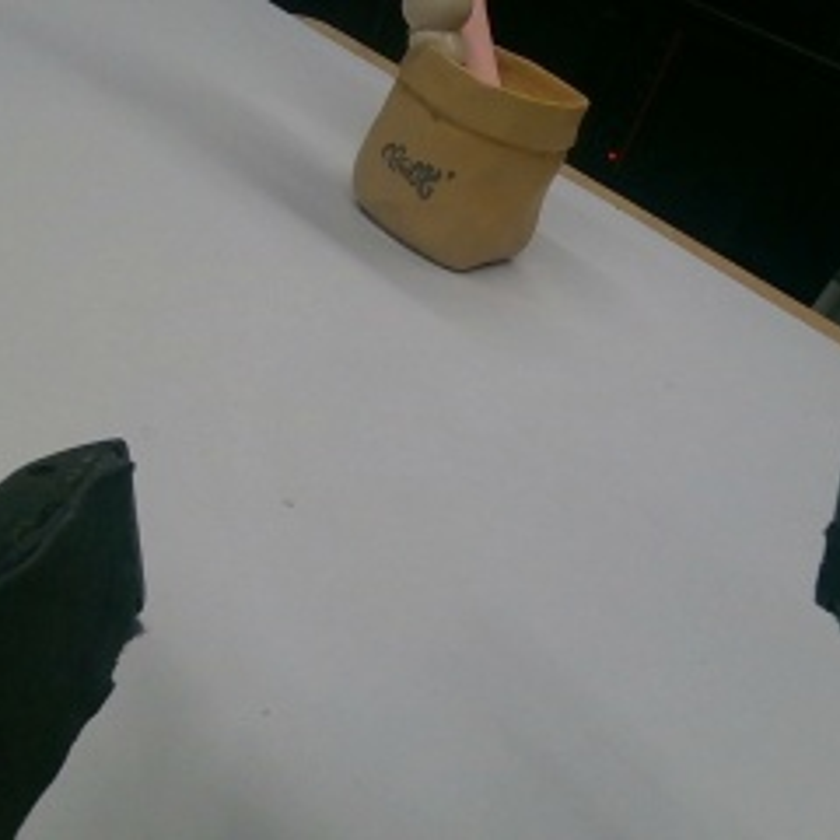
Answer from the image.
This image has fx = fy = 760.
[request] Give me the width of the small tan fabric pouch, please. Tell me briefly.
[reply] I'd put it at 3.0 inches.
